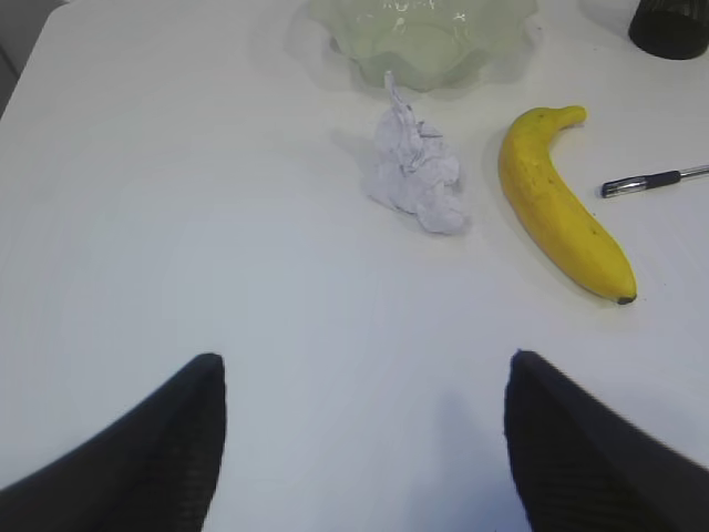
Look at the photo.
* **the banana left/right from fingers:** right by 13.9cm
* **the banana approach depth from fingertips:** 26.7cm
